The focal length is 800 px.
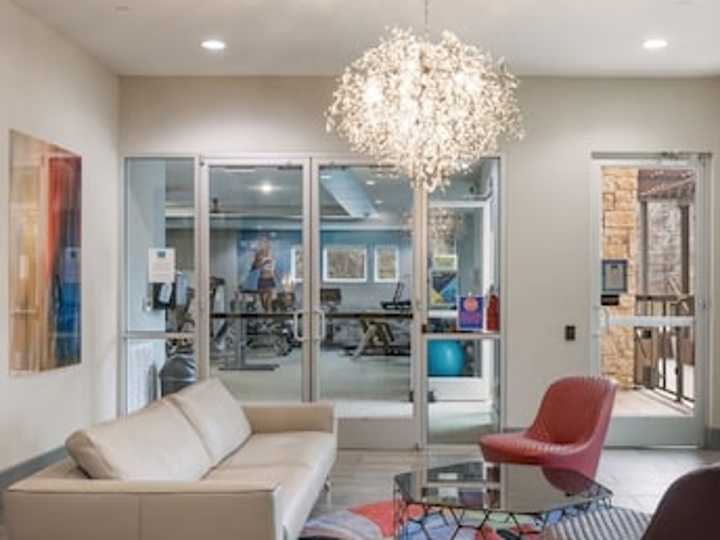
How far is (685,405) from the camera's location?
6.83 meters

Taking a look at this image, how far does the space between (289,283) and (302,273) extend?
15 cm

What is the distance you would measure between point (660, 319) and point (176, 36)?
4.58m

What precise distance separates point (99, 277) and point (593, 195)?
422 cm

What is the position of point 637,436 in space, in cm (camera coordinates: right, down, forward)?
(244, 146, 683)

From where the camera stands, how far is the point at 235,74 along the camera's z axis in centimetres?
702

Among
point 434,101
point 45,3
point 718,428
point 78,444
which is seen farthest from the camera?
point 718,428

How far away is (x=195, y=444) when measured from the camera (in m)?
4.22

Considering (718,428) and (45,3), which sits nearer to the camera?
(45,3)

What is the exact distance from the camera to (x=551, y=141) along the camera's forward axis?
6.86m

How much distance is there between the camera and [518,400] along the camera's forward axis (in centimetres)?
679

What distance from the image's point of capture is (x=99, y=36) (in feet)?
19.8

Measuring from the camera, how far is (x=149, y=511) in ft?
10.0

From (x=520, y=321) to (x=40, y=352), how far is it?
149 inches

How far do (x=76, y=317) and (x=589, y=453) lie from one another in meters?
3.89

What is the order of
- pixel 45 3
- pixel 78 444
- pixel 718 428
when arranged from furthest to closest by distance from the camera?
pixel 718 428
pixel 45 3
pixel 78 444

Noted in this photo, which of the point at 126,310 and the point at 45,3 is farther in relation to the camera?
the point at 126,310

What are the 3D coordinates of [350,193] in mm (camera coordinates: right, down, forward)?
(-77, -674, 7141)

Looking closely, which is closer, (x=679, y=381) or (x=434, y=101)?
(x=434, y=101)

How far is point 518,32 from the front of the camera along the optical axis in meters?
5.71

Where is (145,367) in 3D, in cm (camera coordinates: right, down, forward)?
(-189, 87, 714)

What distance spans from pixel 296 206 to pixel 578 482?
3.84 m

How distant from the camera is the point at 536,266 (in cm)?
682
